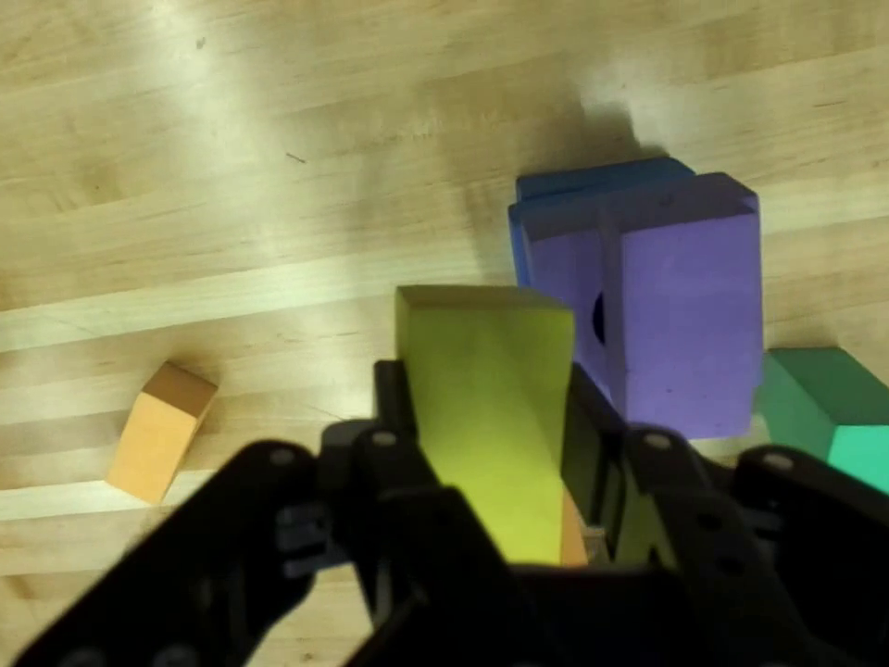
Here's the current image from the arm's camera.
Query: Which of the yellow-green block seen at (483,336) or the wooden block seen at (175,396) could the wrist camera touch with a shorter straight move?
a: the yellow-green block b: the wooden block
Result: a
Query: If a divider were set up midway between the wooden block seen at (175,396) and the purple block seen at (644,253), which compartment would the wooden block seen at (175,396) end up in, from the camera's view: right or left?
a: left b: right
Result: a
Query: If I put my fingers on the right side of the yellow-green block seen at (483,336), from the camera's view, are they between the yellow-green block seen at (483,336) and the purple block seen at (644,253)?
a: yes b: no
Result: a
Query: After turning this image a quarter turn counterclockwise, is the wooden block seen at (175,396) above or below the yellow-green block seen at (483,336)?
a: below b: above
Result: a
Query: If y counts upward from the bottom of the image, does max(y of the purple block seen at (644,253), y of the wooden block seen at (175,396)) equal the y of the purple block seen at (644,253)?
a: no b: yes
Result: b
